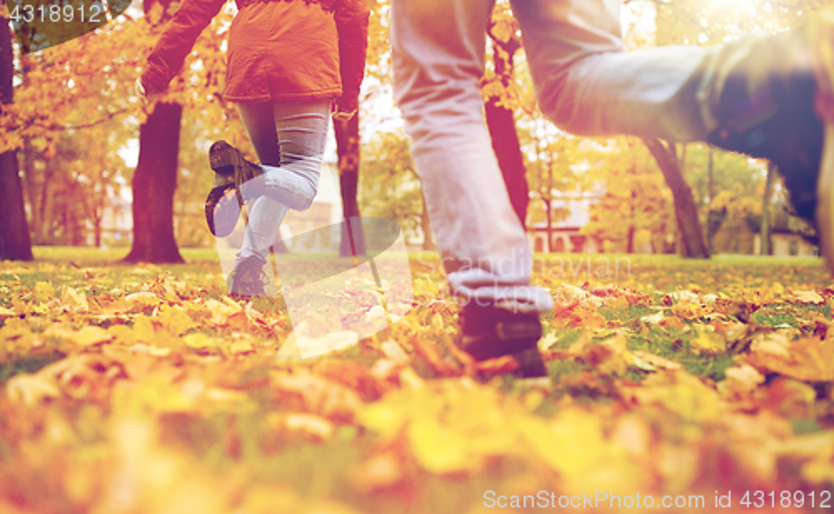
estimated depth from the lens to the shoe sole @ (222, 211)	2.6 m.
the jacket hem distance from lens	2.6 m.
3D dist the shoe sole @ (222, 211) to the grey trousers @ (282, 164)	0.3 m.
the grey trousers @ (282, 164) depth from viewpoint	2.7 m.
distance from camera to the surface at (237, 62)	2.7 m.
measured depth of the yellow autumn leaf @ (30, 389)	1.3 m.
